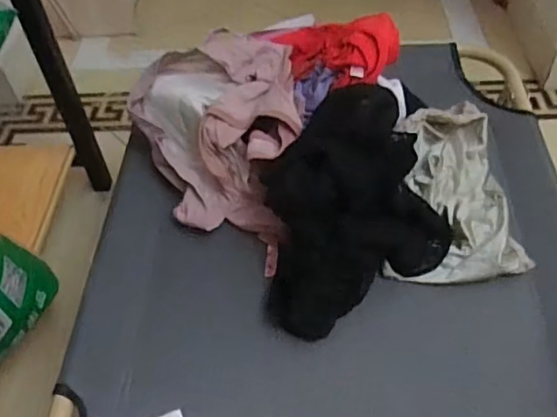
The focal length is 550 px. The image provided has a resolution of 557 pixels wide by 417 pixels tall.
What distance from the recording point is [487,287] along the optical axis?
0.594 m

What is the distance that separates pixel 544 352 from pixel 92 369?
444 millimetres

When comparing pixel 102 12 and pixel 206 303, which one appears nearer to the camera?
pixel 206 303

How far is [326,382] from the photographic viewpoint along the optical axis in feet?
1.801

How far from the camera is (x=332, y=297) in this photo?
56.5 cm

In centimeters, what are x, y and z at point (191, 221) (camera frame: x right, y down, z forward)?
(-10.1, 1.5, 64.3)

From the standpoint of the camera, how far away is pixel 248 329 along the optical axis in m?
0.588

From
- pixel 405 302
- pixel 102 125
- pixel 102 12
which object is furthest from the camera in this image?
pixel 102 12

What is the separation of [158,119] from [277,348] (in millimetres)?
312

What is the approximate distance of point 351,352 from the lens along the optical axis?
0.566 meters

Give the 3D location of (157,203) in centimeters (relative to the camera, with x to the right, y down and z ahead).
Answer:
(-14.7, -0.6, 67.2)

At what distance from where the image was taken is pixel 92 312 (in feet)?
1.911

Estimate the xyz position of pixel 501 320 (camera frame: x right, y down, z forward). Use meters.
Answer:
(0.230, 0.115, 0.571)

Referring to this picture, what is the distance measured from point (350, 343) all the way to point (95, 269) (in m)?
0.290

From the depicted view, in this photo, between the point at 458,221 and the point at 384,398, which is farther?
the point at 458,221

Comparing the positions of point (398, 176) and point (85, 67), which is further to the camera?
point (85, 67)

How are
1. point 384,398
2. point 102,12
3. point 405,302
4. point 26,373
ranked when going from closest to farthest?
1. point 384,398
2. point 405,302
3. point 26,373
4. point 102,12

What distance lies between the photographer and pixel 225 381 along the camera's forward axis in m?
0.550

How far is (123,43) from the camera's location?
4.652ft

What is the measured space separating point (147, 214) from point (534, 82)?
0.902 metres

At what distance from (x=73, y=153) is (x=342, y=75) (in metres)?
0.562

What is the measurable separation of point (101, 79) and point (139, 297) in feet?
3.111

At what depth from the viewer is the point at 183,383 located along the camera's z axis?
1.801 feet
